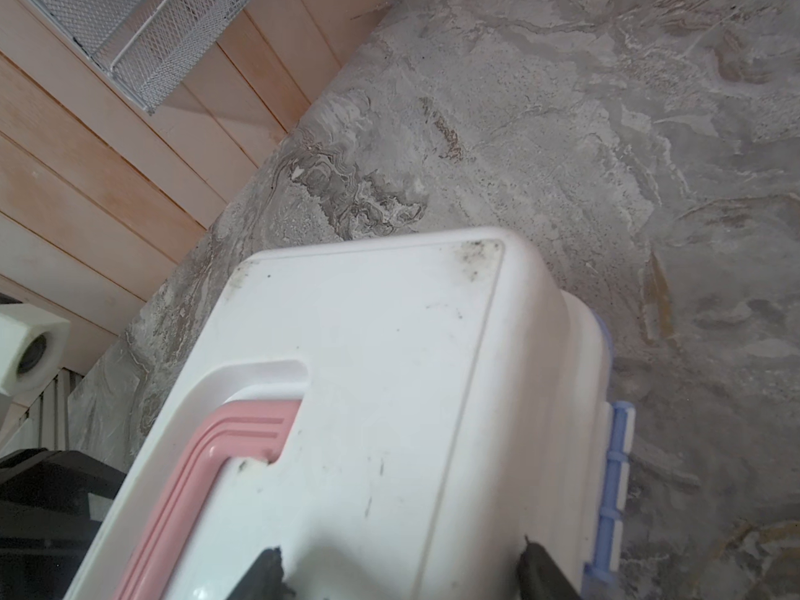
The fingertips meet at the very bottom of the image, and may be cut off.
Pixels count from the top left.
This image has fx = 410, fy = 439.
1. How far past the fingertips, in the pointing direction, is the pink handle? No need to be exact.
0.05 m
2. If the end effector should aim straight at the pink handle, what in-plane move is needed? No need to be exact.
Left by 0.05 m, then up by 0.00 m
